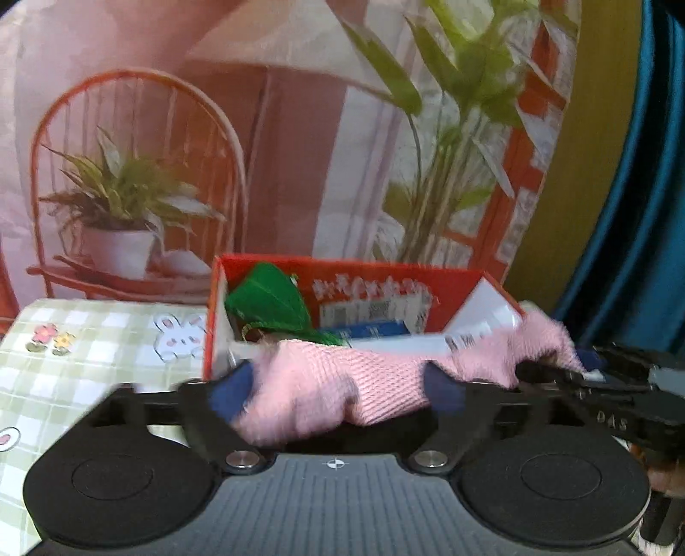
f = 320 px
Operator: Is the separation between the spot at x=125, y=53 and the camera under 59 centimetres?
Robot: yes
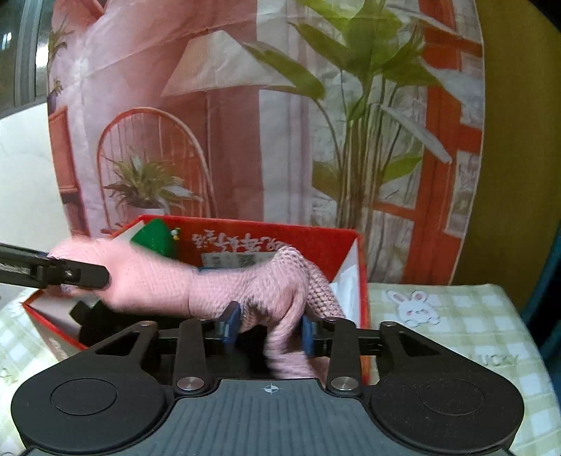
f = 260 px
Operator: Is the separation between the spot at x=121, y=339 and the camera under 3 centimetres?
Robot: no
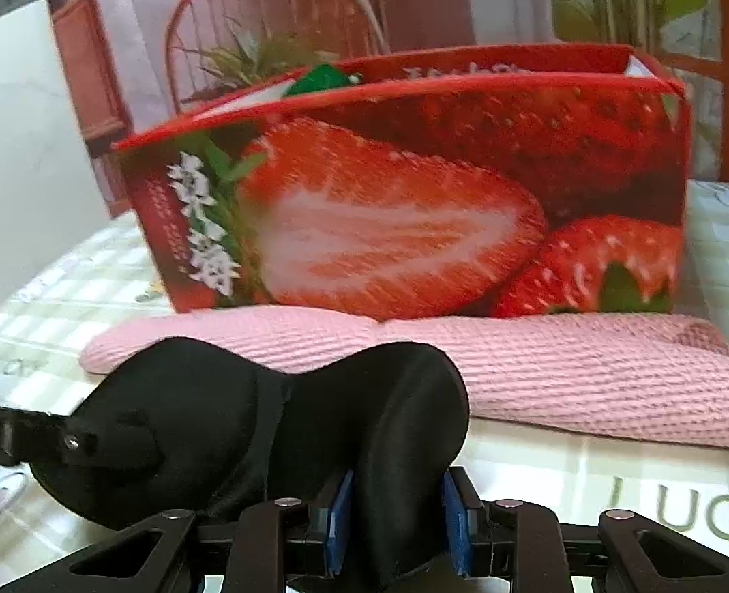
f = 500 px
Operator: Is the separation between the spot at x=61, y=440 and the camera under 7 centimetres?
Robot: no
